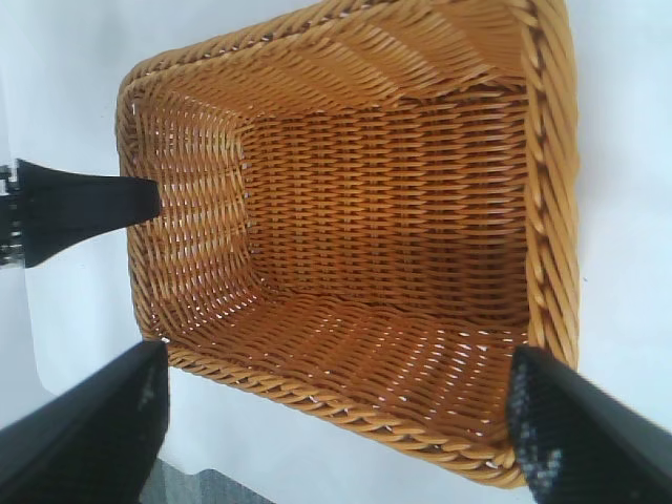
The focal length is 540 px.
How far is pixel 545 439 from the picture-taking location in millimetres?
104

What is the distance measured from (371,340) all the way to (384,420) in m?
0.069

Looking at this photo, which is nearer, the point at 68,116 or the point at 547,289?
the point at 547,289

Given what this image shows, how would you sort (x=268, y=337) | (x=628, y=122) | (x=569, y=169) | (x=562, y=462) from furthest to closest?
(x=268, y=337) > (x=628, y=122) > (x=569, y=169) > (x=562, y=462)

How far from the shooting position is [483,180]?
276mm

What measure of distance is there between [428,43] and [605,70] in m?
0.079

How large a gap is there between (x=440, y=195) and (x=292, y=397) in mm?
130

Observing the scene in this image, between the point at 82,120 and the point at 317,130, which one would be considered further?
the point at 82,120

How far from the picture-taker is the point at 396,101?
300 millimetres

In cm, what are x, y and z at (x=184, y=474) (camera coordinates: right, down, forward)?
(-13.7, 20.6, 47.8)

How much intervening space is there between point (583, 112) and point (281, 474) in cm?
31.3

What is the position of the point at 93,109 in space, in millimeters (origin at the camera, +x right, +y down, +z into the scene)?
(-230, -123, 509)

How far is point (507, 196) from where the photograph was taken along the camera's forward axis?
27.0 centimetres

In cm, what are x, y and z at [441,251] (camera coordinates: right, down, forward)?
(5.6, 0.6, 29.5)

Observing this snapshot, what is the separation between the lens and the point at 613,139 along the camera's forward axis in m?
0.239

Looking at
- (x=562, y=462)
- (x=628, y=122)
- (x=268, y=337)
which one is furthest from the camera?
(x=268, y=337)

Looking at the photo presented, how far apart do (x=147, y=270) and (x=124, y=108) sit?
0.101m

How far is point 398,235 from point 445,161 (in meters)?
0.051

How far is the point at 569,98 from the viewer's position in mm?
171

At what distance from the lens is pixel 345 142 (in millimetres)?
328

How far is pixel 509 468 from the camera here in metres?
0.194

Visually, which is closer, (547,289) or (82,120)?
(547,289)

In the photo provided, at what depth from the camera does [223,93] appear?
331 mm
